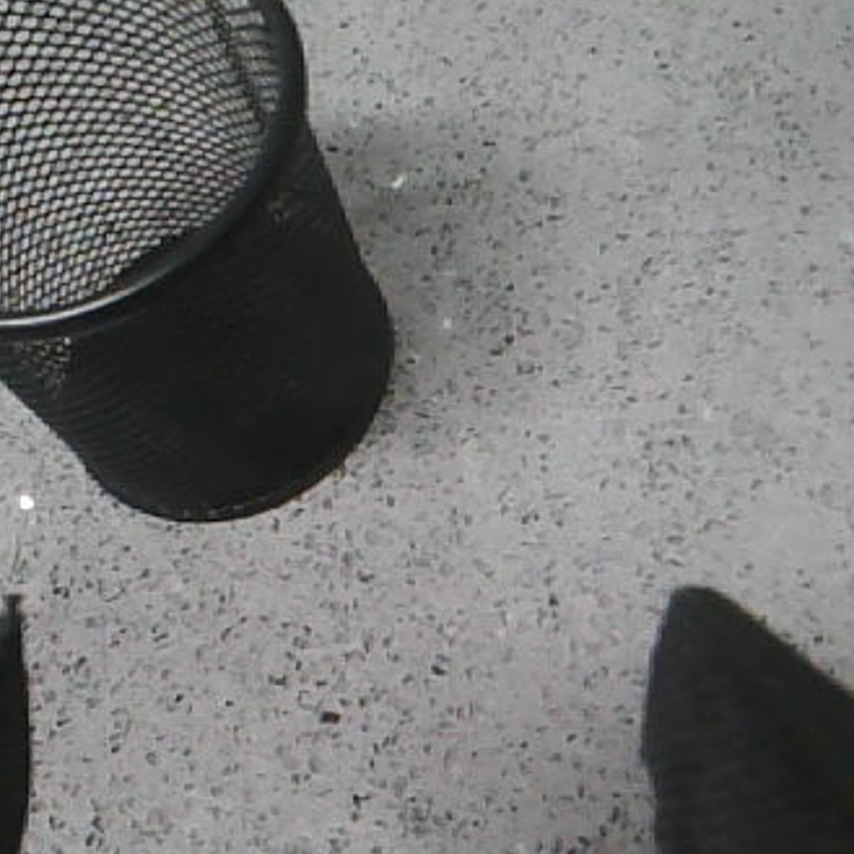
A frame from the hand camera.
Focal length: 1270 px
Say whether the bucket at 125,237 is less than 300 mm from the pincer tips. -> Yes.
